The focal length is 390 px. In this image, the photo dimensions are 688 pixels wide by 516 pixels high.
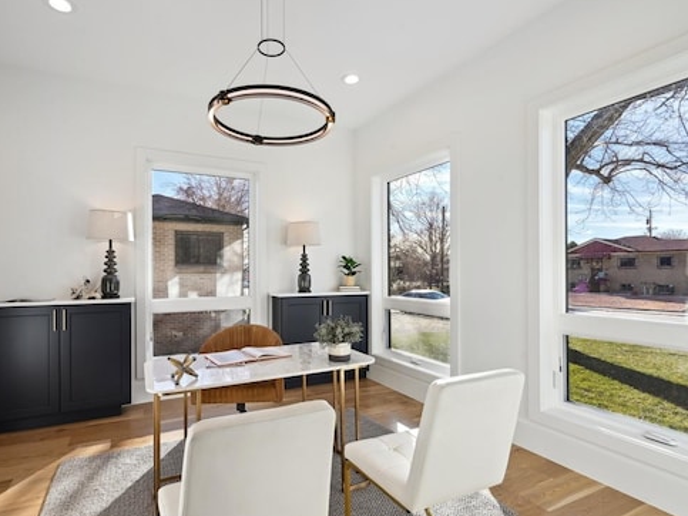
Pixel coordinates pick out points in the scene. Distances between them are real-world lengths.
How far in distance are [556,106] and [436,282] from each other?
1.70 metres

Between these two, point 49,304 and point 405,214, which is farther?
point 405,214

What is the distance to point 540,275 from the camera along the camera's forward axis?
110 inches

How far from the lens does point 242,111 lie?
162 inches

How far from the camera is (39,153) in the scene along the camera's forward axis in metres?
3.14

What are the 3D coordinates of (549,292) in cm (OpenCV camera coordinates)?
(138, 25, 284)

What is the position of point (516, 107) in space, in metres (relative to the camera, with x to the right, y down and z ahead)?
(1.22, -1.08, 3.02)

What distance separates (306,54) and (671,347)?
3.04 m

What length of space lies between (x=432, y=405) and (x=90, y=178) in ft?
11.4

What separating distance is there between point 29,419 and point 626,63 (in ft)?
15.3

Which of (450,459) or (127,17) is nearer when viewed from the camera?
(450,459)

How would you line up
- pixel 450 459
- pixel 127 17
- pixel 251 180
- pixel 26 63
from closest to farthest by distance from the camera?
pixel 450 459
pixel 127 17
pixel 26 63
pixel 251 180

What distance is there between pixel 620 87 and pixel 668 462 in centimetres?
208

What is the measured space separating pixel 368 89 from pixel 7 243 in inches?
136

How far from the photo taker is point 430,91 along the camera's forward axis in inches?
148

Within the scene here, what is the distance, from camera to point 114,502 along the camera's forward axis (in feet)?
6.34

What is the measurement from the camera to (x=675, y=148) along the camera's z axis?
7.83 ft

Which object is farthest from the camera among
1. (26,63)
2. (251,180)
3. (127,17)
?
(251,180)

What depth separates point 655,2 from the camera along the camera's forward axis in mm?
2317

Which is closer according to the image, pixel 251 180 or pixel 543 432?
pixel 543 432

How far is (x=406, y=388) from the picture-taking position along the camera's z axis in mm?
3909

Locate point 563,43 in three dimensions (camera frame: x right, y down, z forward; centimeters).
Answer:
(139, -137, 273)

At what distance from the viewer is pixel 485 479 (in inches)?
65.3
